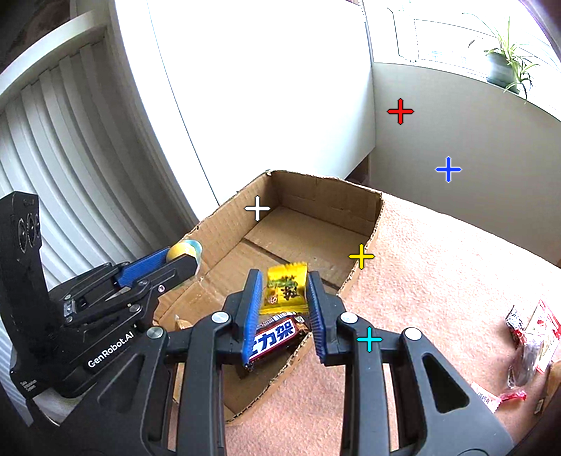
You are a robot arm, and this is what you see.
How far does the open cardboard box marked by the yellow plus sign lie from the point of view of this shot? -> 15.7 cm from the camera.
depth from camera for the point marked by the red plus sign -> Maybe 55.5 cm.
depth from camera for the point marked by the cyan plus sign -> The point marked by the cyan plus sign sits about 6.5 cm away.
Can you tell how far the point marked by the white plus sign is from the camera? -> Approximately 29.5 cm.
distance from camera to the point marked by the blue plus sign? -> The point marked by the blue plus sign sits about 54.3 cm away.
